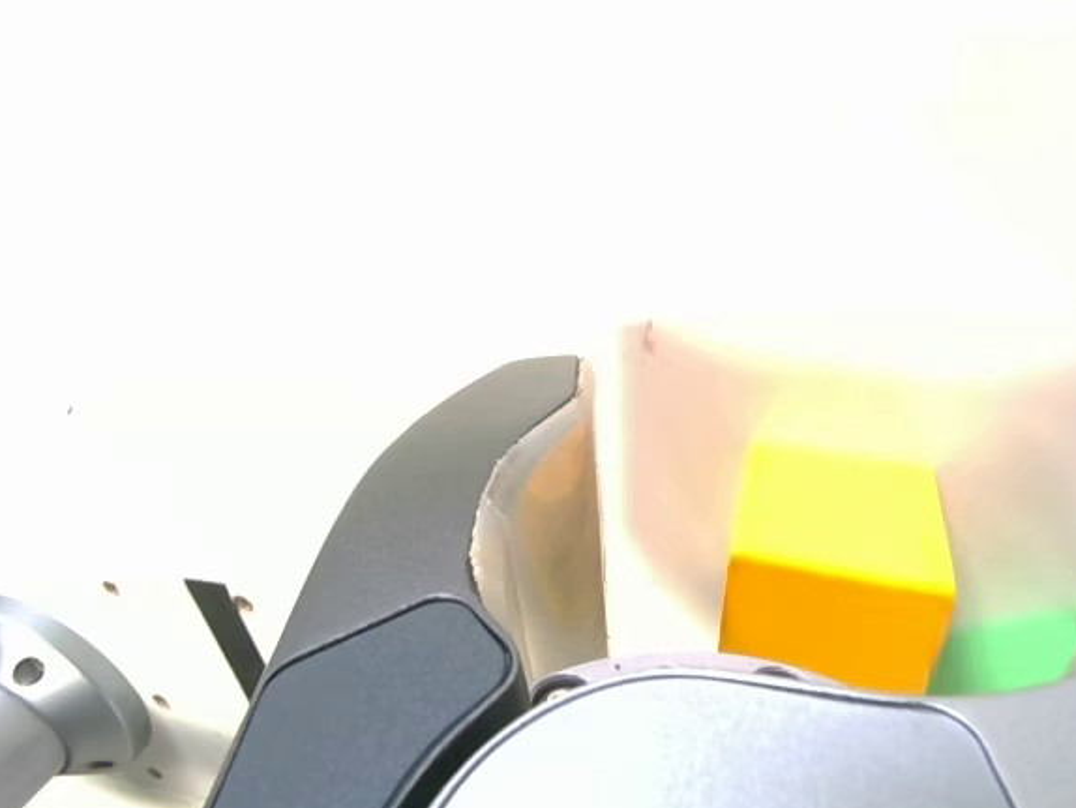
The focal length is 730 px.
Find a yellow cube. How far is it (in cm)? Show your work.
Pixel: (840, 580)
Edges: (731, 550), (953, 585)
Size in pixels = sqrt((953 - 731)**2 + (585 - 550)**2) = 225 px
Actual size ~ 3.9 cm
Depth = focal length * actual size / size in pixels = 730 * 3.9 / 225 = 12.7 cm
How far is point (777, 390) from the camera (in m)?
0.161
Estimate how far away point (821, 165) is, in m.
0.136
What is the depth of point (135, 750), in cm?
32.8
